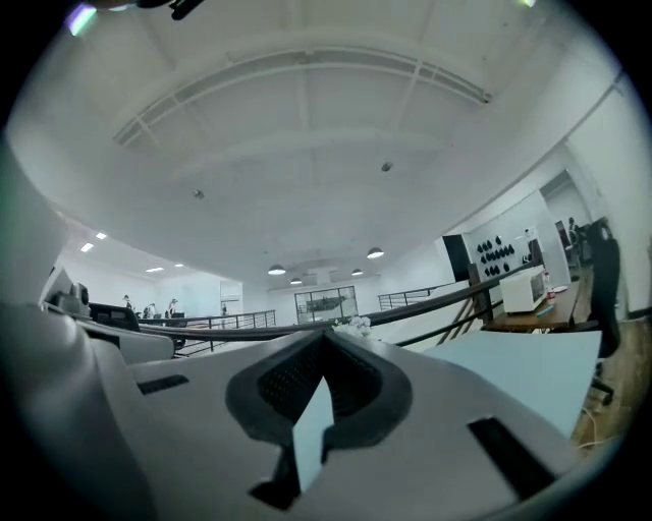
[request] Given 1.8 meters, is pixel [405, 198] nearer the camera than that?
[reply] no
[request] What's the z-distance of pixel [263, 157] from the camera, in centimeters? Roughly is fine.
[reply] about 222 centimeters
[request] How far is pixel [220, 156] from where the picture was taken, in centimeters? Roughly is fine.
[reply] about 197 centimeters
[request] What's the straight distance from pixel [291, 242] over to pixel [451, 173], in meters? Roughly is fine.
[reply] about 4.66 meters
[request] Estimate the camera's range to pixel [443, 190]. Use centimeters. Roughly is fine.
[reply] about 257 centimeters
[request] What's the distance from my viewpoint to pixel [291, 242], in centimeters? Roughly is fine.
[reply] about 504 centimeters
